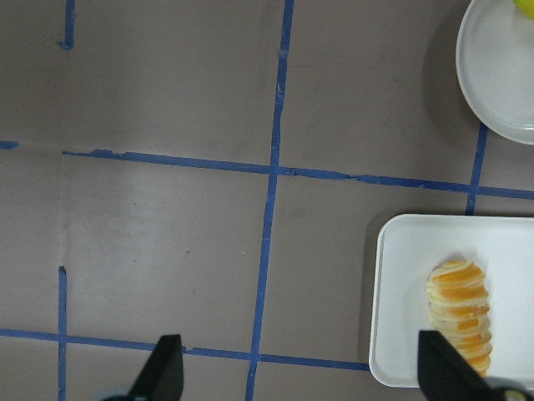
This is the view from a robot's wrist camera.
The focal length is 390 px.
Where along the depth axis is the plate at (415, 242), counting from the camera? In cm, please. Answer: 46.5 centimeters
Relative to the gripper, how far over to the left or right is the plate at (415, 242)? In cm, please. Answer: right: 16.4 centimeters
